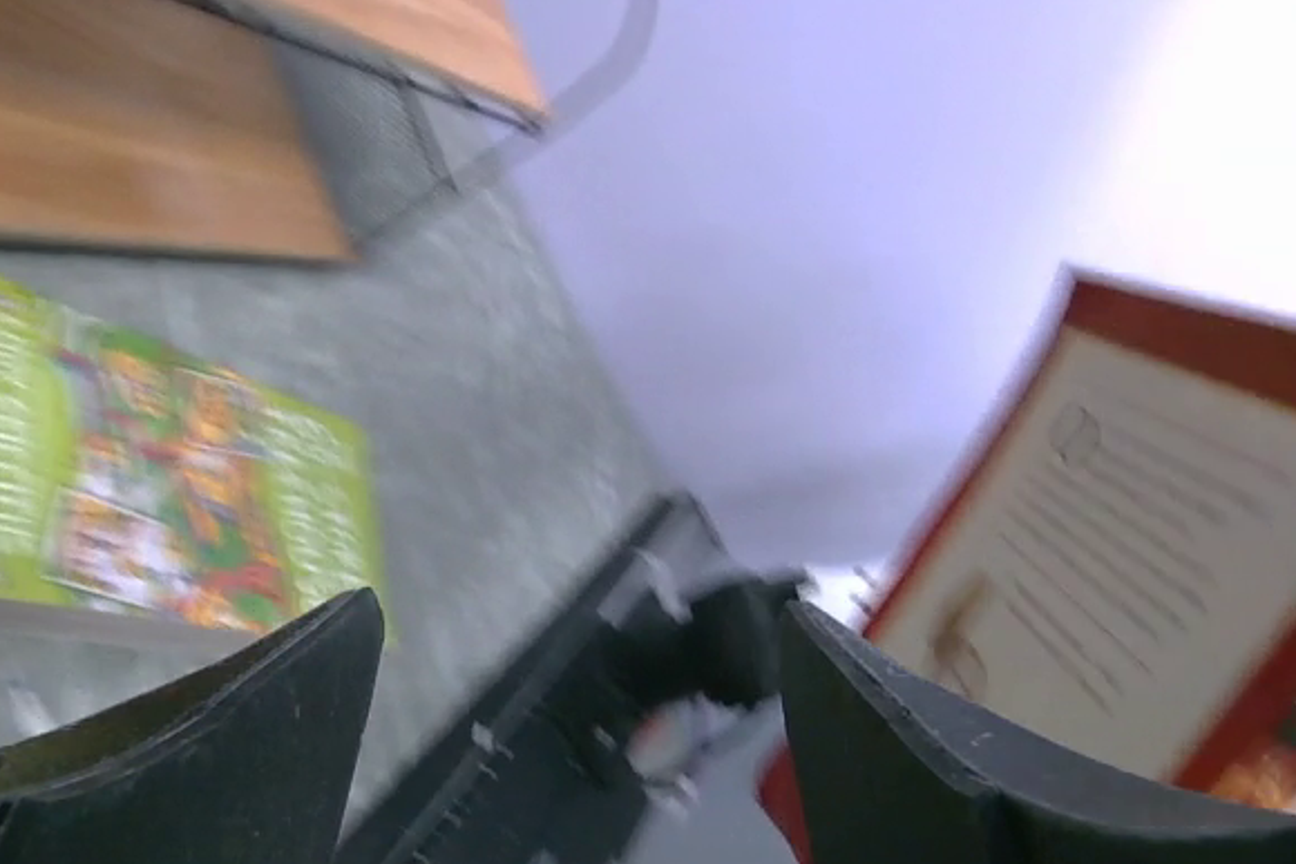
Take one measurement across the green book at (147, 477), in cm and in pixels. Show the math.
Physical size: about 13.0 cm
Edges: (128, 641), (164, 342)
Size in pixels = sqrt((164 - 128)^2 + (641 - 342)^2) = 301 px
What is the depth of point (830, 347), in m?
0.808
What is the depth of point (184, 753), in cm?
8.2
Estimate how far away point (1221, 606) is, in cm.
16.7
